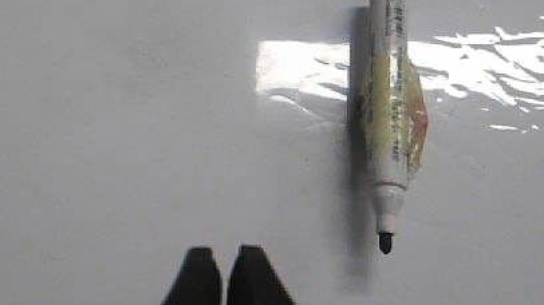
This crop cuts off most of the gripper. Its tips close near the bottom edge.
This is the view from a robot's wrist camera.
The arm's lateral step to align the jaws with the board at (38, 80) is 8 centimeters to the left.
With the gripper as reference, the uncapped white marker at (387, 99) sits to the right.
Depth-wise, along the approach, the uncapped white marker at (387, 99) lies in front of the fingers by 15 centimeters.
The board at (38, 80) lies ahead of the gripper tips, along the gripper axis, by 18 centimeters.
